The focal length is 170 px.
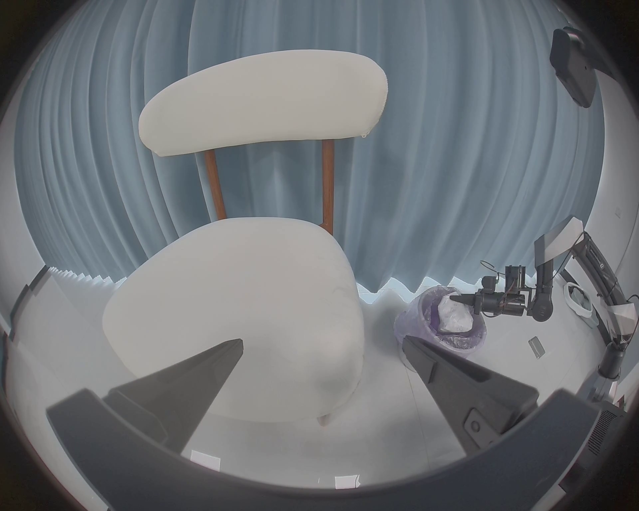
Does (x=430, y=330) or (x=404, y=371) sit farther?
(x=404, y=371)

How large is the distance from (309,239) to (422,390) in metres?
0.65

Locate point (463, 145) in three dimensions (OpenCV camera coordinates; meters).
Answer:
(0.456, -0.355, 0.386)

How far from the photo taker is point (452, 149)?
1.374 ft

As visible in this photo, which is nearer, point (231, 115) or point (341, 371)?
point (341, 371)

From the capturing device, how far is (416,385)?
18.95 inches

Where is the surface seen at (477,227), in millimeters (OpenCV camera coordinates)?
(651, -120, 554)

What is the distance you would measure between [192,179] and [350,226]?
0.53 meters

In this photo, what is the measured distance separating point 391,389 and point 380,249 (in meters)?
0.51

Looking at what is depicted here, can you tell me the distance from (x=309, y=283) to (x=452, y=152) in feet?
2.03

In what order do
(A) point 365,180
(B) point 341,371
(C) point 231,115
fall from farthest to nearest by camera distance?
(A) point 365,180, (C) point 231,115, (B) point 341,371

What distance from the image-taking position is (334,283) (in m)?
0.26

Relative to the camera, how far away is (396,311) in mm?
702

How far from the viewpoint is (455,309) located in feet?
1.33

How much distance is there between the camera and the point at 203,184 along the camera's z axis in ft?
1.30

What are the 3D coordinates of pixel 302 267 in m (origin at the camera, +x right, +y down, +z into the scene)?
(-0.028, 0.018, 0.275)

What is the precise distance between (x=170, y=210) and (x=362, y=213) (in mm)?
647

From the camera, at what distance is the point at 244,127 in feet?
0.92

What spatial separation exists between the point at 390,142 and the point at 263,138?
35.1 centimetres

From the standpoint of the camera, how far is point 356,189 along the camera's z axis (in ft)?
1.65

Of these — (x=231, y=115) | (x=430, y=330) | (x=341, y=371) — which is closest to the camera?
(x=341, y=371)

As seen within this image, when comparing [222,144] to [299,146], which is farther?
[299,146]

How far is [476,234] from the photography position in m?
0.57
